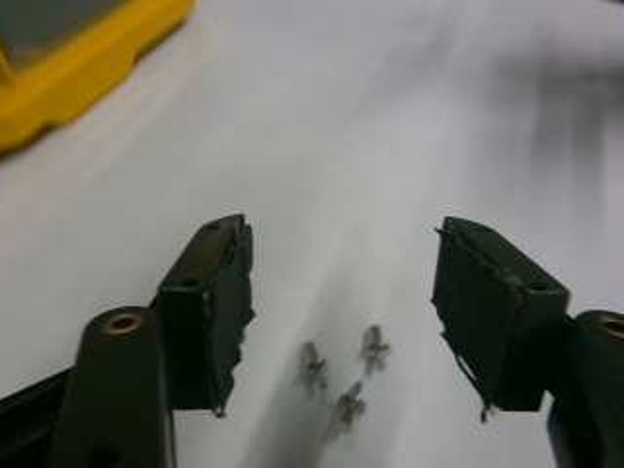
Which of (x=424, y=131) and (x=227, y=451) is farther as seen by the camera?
(x=424, y=131)

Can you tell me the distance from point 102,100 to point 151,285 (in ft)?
0.375

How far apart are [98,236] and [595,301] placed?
0.207 meters

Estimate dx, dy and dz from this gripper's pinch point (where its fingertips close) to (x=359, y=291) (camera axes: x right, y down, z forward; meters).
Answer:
(0.011, 0.015, 0.054)

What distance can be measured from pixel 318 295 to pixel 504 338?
94 millimetres

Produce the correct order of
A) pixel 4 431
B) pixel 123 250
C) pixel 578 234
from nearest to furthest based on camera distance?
pixel 4 431
pixel 123 250
pixel 578 234

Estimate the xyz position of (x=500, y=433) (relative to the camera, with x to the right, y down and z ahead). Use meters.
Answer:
(0.063, 0.067, 0.142)

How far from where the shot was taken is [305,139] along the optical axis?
21.7cm

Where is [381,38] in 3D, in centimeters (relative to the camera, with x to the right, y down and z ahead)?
(4.7, -13.3, 28.8)

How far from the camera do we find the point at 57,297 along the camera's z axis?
0.487ft

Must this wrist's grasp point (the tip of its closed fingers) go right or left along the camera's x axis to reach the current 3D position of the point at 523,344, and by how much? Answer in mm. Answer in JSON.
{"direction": "right", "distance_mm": 29}

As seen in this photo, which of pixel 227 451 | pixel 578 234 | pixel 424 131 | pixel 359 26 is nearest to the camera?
pixel 227 451

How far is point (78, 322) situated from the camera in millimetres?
144

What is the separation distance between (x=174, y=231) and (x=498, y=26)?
0.291 m

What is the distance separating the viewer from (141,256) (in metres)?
0.163

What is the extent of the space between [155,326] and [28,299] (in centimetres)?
10.8

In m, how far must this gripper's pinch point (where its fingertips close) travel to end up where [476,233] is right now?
0.036

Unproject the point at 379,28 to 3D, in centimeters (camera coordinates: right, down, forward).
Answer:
(4.7, -14.4, 29.5)

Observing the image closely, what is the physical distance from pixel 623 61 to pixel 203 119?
30.6 cm

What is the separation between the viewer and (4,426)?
0.200 feet

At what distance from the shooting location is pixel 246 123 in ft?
0.714

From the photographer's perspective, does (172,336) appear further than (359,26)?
No

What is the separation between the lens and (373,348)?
0.500 feet

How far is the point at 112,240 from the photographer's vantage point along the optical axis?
0.165 meters

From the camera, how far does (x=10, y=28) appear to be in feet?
0.555

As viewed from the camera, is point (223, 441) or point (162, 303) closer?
point (162, 303)

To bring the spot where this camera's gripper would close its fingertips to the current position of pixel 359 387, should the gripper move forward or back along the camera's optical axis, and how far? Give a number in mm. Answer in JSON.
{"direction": "forward", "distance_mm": 31}
